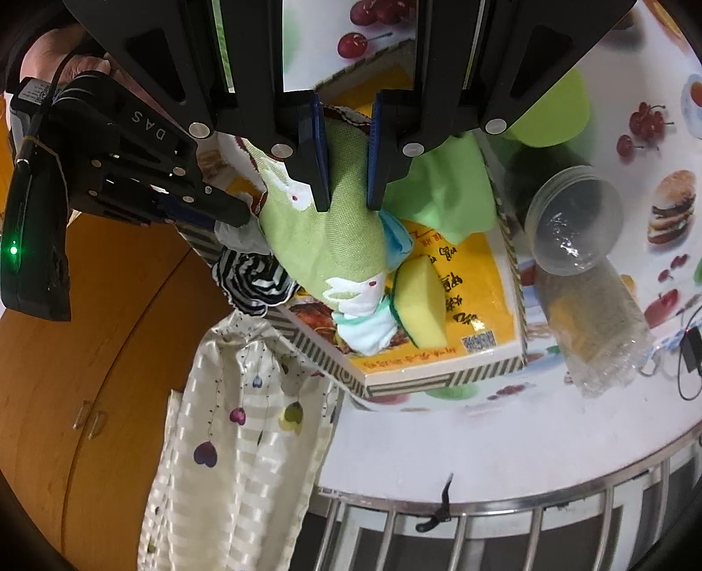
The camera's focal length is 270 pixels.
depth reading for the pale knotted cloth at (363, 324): 22.8 centimetres
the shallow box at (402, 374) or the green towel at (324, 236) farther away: The shallow box
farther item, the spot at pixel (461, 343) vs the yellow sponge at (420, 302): The spot at pixel (461, 343)
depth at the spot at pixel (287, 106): 6.5 centimetres
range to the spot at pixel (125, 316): 60.9 centimetres
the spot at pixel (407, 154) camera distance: 8.0 centimetres
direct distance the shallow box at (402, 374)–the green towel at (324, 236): 27.3 centimetres
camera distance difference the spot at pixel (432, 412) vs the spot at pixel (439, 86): 43.5 centimetres
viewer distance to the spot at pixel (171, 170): 10.3 centimetres
